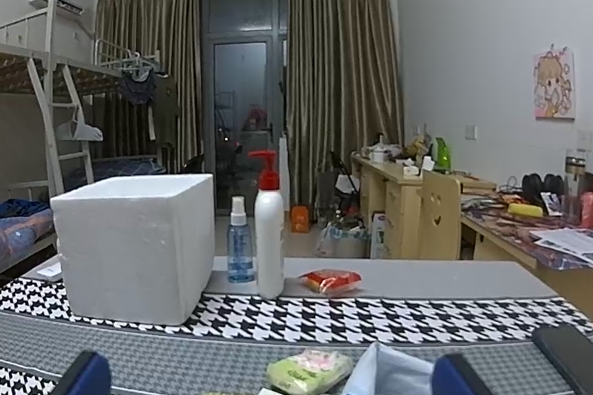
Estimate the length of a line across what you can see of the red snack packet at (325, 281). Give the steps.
Actual size ~ 8.0 cm
Edges: (304, 281), (360, 281)
Apparent size = 360 - 304 = 56 px
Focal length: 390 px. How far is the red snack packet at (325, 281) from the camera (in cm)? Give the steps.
Distance from the camera = focal length * actual size / apparent size = 390 * 8.0 / 56 = 55.7 cm
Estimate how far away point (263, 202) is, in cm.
50.5
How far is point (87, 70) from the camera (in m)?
2.30
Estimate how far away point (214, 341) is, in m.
0.43
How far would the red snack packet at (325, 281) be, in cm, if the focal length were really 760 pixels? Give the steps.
Distance from the camera = focal length * actual size / apparent size = 760 * 8.0 / 56 = 108.6 cm
